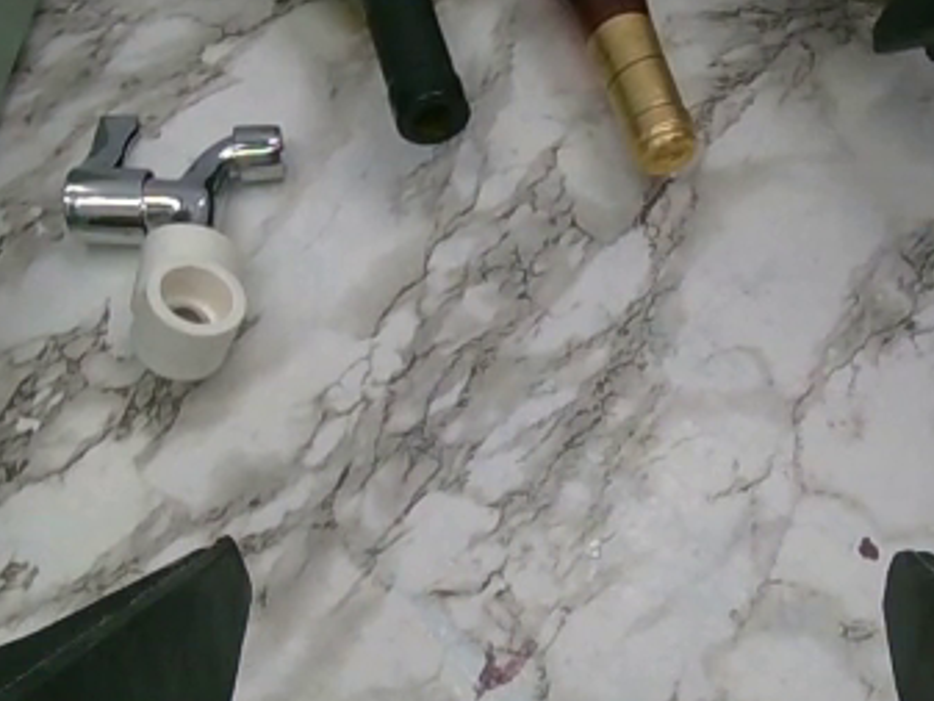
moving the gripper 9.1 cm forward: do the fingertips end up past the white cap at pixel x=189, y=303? no
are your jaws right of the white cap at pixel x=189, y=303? yes
